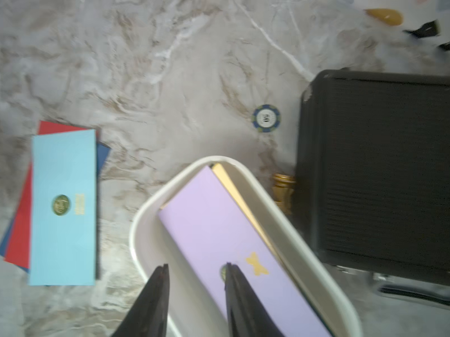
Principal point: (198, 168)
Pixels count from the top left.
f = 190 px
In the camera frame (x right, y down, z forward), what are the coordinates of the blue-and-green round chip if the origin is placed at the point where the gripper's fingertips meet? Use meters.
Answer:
(0.102, -0.122, 0.187)
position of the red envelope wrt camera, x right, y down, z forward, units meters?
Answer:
(-0.289, 0.131, 0.302)
